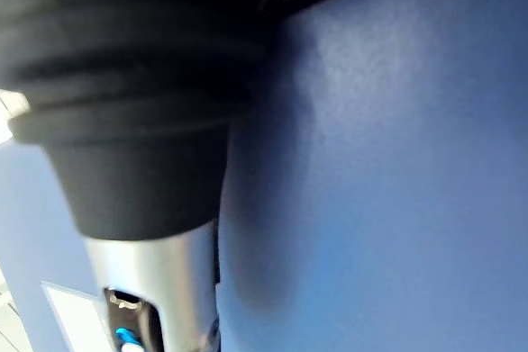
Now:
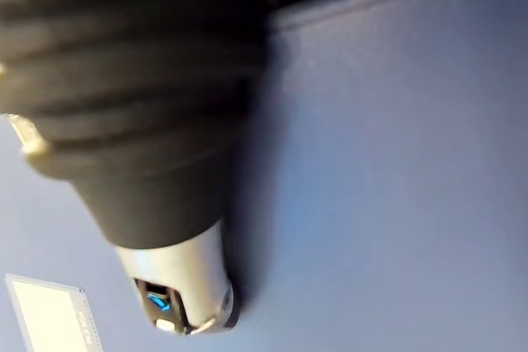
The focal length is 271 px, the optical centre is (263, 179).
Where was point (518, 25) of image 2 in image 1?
out of view
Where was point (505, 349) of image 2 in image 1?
out of view
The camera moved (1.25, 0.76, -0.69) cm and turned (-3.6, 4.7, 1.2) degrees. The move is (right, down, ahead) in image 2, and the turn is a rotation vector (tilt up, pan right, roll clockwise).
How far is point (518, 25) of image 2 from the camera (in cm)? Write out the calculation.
In image 1: out of view, so can't triangulate
Depth ~ 6.2 cm
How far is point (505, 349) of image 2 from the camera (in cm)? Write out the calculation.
In image 1: out of view, so can't triangulate
Depth ~ 8.1 cm
